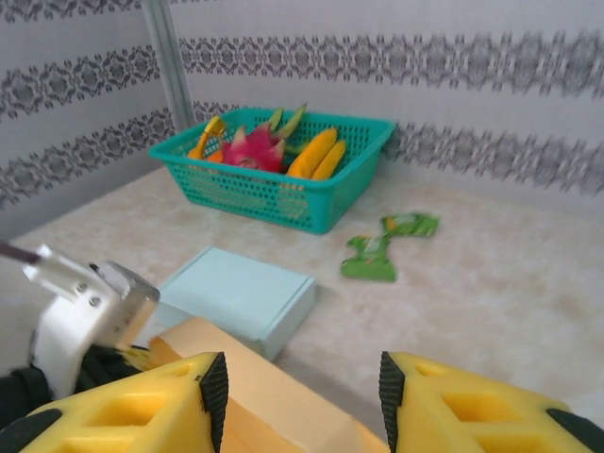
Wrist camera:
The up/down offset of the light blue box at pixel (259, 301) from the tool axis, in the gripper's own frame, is 0.16 metres down.
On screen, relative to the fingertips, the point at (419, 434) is lower.
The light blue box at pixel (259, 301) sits 0.30 metres from the gripper's fingertips.
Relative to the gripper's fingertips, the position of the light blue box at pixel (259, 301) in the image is higher.
